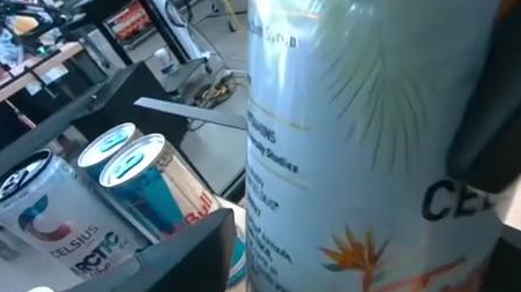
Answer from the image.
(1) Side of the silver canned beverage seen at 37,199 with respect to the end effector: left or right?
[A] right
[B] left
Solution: B
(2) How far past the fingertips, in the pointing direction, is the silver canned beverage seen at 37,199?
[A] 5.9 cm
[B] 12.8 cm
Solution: B
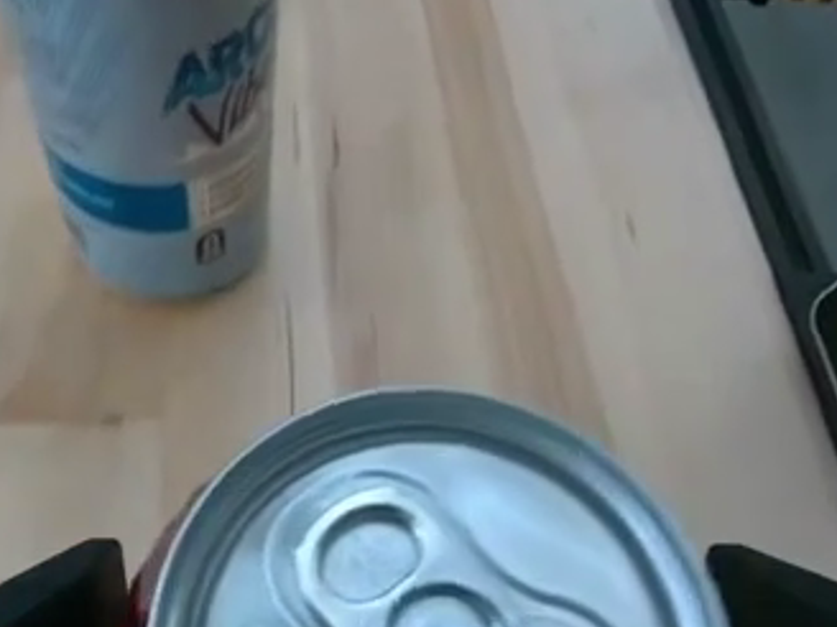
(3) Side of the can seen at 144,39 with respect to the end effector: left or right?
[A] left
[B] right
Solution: A
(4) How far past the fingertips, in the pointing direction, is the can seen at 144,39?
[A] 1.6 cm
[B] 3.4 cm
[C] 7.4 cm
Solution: C
